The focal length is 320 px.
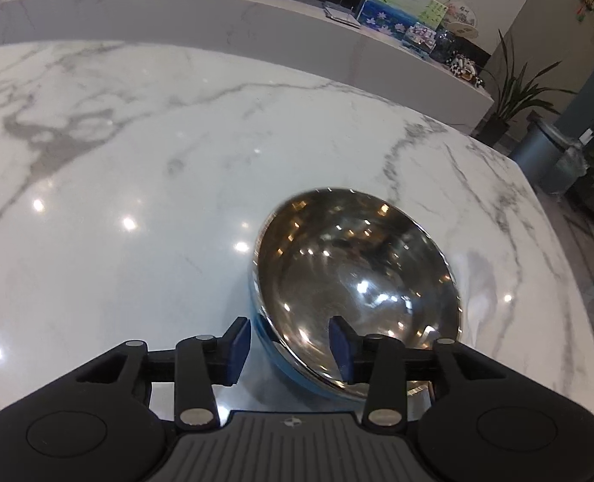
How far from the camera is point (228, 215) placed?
0.831 feet

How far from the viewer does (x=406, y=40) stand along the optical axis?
1.229 m

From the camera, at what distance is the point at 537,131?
1341mm

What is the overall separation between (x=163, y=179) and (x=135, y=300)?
11.3 centimetres

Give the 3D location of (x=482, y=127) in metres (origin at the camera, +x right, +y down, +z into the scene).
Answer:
(1.057, -0.650, 1.528)

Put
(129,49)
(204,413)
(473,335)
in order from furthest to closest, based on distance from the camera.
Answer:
1. (129,49)
2. (473,335)
3. (204,413)

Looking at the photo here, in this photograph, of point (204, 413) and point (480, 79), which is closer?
point (204, 413)

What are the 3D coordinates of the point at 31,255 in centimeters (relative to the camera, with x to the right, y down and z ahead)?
(-19.5, 0.9, 17.5)

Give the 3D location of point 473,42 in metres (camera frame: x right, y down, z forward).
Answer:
(0.942, -1.060, 1.270)

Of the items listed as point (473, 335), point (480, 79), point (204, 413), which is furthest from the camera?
point (480, 79)

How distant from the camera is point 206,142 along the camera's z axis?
0.295 metres

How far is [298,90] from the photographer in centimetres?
41.5

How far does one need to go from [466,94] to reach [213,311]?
1628 mm

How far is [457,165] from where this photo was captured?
444 millimetres

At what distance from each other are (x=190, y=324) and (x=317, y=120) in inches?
11.43

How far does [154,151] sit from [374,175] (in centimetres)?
23.3

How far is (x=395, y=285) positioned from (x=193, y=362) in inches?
5.97

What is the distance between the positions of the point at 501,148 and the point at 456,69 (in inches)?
24.61

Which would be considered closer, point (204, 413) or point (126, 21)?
point (204, 413)

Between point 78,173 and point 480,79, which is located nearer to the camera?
point 78,173

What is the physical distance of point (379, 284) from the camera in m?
0.203

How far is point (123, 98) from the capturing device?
302 millimetres

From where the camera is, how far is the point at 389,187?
345mm
